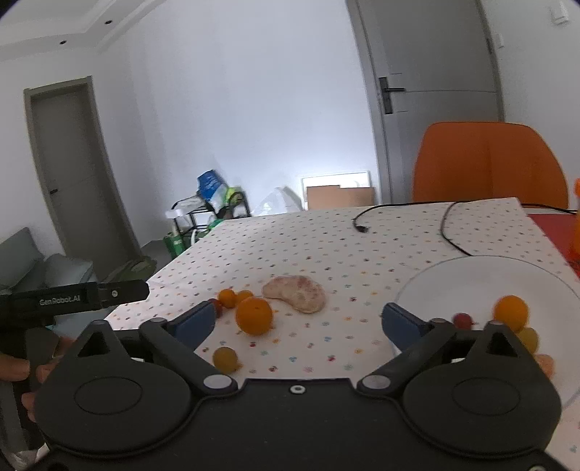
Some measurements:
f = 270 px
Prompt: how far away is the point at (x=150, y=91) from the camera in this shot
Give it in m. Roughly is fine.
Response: roughly 1.86 meters

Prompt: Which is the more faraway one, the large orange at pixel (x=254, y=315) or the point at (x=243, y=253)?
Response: the point at (x=243, y=253)

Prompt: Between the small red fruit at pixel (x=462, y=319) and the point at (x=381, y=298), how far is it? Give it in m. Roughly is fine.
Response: roughly 0.11 meters

